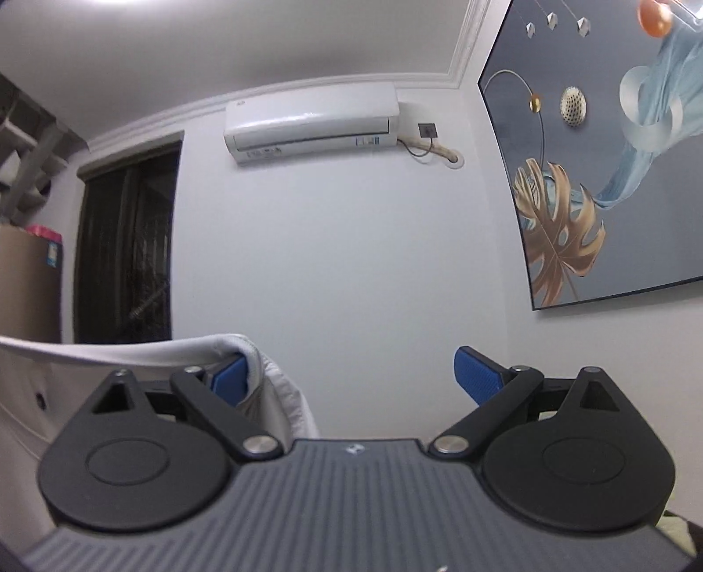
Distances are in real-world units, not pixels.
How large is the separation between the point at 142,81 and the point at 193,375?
6.128ft

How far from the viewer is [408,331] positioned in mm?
1342

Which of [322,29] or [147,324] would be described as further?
[147,324]

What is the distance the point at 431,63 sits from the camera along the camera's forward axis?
1.45 metres

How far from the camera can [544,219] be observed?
0.92 meters

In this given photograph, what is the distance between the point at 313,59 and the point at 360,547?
5.728 ft

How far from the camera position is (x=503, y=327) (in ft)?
4.36

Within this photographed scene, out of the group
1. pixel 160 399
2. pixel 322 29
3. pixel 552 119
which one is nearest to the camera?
pixel 160 399

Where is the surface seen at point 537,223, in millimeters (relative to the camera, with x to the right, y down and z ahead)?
(605, -166, 968)

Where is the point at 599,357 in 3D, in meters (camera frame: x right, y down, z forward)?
(0.673, 0.234, 0.701)

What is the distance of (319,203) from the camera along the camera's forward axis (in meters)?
1.46

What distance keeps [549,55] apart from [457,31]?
76.2 cm

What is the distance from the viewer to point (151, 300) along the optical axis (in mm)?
1513

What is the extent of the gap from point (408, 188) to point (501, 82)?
0.65 metres

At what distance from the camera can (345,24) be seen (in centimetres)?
117.4

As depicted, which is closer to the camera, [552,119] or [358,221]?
[552,119]

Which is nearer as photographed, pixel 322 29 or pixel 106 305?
pixel 322 29

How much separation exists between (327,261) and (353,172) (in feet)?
1.45

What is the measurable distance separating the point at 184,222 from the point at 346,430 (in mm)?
1244

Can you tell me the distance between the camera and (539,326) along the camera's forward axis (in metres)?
1.05

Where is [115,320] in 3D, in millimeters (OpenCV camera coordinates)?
(-1389, 274, 1495)

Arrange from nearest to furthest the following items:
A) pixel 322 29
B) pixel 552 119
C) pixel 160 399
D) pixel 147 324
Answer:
pixel 160 399
pixel 552 119
pixel 322 29
pixel 147 324

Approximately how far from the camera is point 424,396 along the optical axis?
4.217 feet
